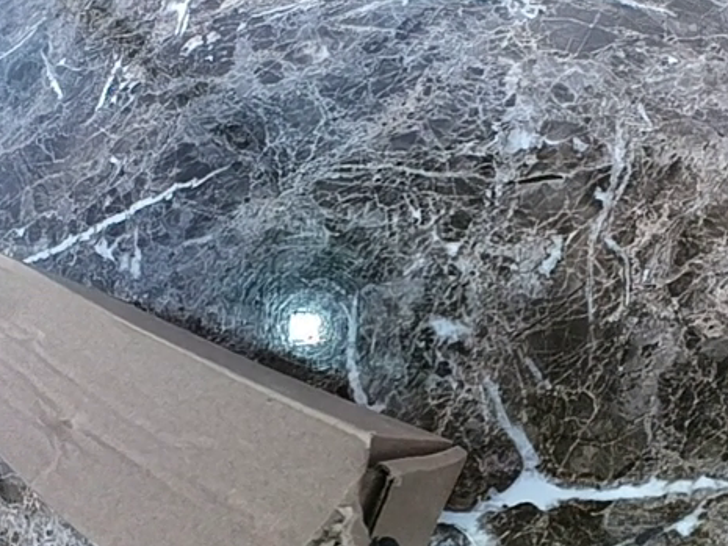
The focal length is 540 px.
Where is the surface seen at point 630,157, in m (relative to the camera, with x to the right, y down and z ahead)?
(0.102, -0.045, 0.186)

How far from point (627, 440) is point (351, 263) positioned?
12.5 cm

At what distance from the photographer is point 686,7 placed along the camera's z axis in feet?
0.623

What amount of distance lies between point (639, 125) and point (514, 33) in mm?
70

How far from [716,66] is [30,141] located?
0.419m

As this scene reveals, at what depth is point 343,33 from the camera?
0.249 meters

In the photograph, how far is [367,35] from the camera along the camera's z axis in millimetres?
243

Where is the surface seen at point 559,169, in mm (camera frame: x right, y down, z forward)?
(75, -40, 194)

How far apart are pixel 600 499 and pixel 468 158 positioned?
0.138 metres

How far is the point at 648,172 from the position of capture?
0.181 metres

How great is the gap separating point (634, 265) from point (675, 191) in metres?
0.034

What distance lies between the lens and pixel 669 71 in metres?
0.187

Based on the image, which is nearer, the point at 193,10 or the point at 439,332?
the point at 439,332

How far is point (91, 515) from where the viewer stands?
0.093m

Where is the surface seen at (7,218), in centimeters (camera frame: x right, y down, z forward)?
(-25.2, -4.1, 32.1)

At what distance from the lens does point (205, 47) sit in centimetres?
28.3

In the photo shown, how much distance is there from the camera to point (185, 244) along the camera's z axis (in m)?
0.250

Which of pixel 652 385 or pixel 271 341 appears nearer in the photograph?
pixel 652 385

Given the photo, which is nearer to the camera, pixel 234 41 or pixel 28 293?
pixel 28 293

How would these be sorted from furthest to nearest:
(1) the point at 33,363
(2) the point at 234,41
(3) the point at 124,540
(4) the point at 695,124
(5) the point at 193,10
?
(5) the point at 193,10
(2) the point at 234,41
(4) the point at 695,124
(1) the point at 33,363
(3) the point at 124,540

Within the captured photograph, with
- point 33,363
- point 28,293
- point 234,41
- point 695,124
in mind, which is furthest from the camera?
point 234,41

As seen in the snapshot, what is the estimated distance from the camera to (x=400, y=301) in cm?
20.4

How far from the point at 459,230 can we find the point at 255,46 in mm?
157
